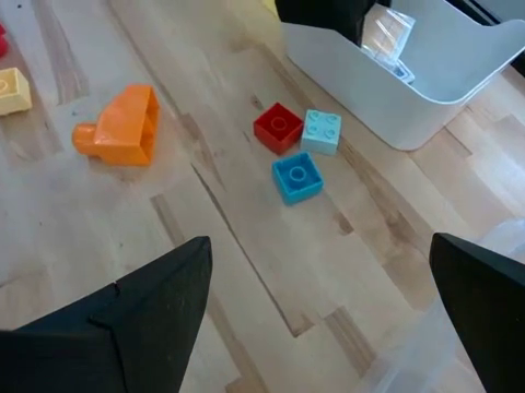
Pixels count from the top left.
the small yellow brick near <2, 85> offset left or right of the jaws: left 266 mm
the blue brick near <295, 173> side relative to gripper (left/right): left
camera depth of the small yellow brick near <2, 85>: 306 mm
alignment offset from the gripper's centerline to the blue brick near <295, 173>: left 11 mm, then down 30 mm
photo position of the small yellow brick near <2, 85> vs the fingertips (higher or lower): higher
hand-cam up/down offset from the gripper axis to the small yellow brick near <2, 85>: up 37 mm
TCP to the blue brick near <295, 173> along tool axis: 184 mm
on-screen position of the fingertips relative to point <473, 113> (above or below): below
